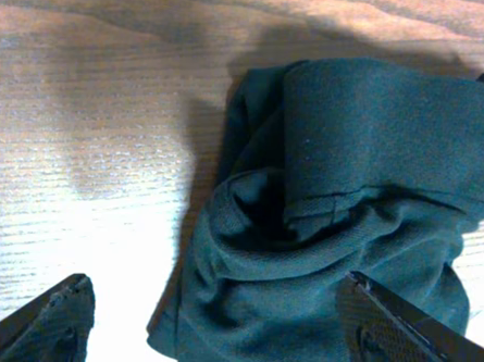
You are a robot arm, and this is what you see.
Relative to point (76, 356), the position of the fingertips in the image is higher.
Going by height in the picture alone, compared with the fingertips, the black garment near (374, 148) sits higher.
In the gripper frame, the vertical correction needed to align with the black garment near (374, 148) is 11 mm up.
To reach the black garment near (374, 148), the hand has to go right.
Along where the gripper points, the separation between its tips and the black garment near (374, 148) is 74 mm.
